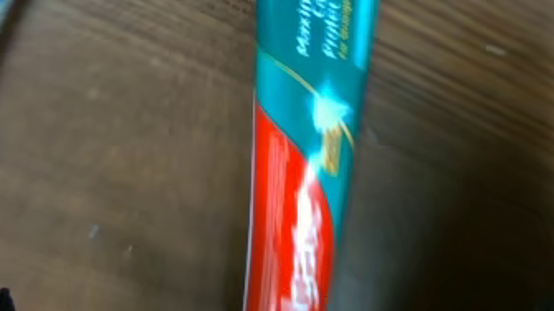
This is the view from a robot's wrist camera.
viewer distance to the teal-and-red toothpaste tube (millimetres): 130
